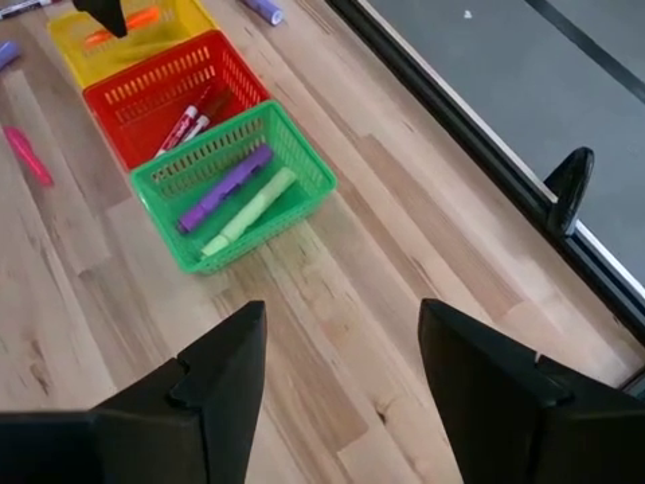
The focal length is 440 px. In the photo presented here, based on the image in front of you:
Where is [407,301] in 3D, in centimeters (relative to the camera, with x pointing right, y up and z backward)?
(7.7, -5.4, -39.9)

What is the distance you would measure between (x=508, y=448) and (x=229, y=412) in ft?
0.147

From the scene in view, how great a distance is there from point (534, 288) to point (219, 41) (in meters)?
0.394

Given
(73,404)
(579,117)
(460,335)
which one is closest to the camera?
(460,335)

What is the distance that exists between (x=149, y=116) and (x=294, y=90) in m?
0.162

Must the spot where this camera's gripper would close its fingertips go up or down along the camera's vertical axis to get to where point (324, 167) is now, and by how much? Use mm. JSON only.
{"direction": "up", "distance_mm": 84}

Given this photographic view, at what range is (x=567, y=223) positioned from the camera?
0.400 m

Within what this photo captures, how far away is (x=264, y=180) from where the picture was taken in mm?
434

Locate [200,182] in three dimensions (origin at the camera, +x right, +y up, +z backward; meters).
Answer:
(-0.122, 0.060, -0.430)

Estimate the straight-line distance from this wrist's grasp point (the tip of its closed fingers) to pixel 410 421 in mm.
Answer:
290

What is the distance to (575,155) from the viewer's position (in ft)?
1.391

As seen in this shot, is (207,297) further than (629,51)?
No

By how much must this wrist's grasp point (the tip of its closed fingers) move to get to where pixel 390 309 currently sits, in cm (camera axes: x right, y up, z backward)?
(5.5, -4.3, -28.6)

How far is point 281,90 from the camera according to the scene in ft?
1.605

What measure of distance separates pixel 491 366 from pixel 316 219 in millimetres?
360

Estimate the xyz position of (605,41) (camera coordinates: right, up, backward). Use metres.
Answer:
(1.106, 0.788, -1.728)

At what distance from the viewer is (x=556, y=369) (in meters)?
0.070

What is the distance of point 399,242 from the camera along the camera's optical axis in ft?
1.385

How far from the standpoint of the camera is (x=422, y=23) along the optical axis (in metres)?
1.735

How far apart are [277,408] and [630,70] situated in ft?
6.366

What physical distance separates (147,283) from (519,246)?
355mm

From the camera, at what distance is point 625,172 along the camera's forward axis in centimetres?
148.6

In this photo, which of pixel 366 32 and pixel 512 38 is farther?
pixel 512 38

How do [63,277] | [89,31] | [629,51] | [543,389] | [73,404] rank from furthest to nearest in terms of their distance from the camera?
1. [629,51]
2. [89,31]
3. [63,277]
4. [73,404]
5. [543,389]

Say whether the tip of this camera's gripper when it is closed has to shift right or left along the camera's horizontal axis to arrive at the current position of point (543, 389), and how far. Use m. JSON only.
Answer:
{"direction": "right", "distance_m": 0.026}

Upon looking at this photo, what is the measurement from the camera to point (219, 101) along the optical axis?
468 mm
